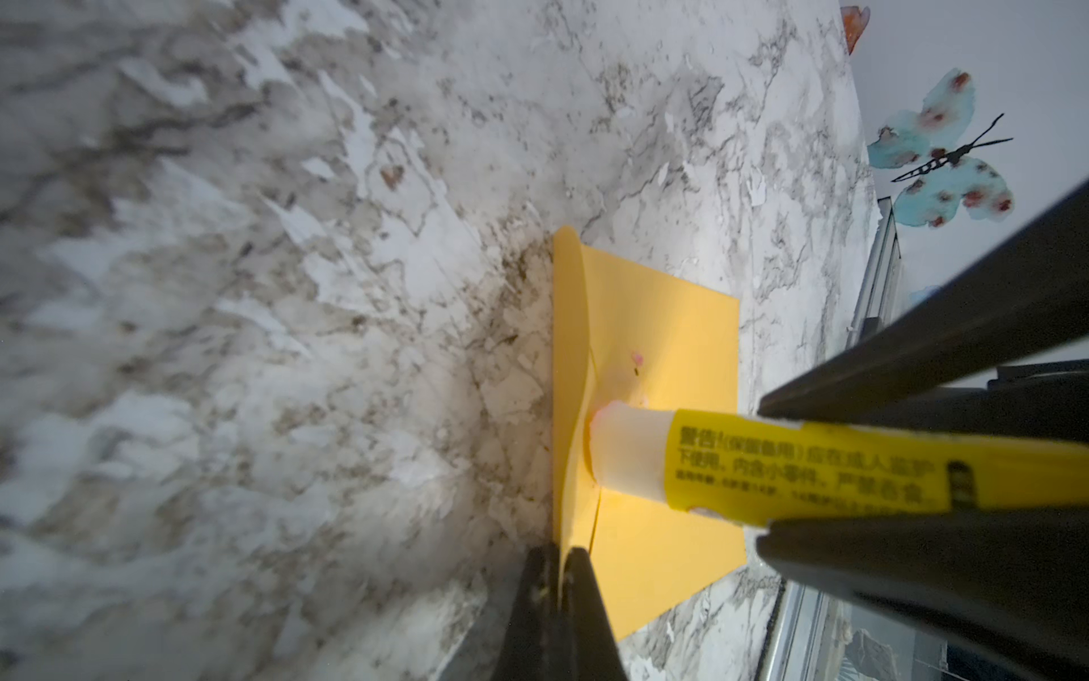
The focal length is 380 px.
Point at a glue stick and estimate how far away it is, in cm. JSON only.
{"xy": [743, 469], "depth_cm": 7.4}
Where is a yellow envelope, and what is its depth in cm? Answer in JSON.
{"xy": [644, 332], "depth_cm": 12.9}
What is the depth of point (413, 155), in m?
0.08
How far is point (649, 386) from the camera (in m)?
0.13
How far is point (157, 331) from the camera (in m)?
0.06
